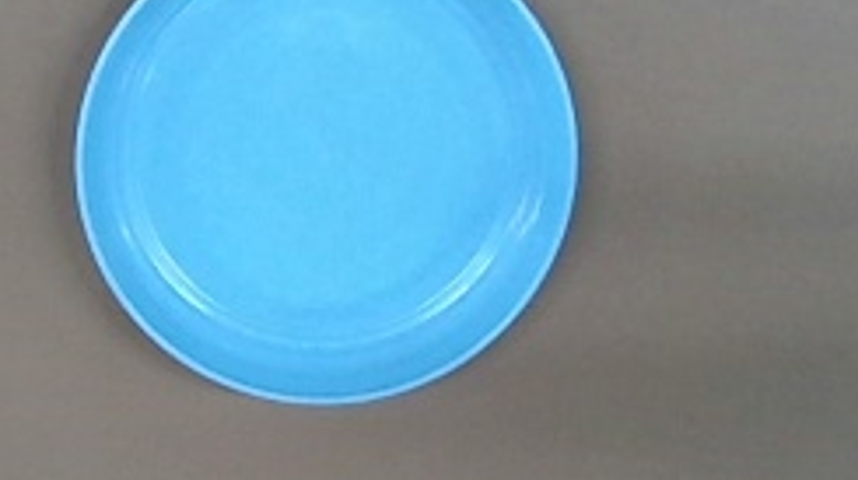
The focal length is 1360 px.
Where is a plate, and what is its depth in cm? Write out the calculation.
Position in the image: (330, 113)
Opposite edges: (78, 157), (576, 157)
Span in the image = 576 - 78 = 498 px
True span ≈ 19.5 cm
Distance from the camera = focal length × true span / span in the image = 1360 × 19.5 / 498 = 53.3 cm
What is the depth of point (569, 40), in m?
0.547
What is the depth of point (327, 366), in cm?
55.6
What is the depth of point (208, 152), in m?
0.545
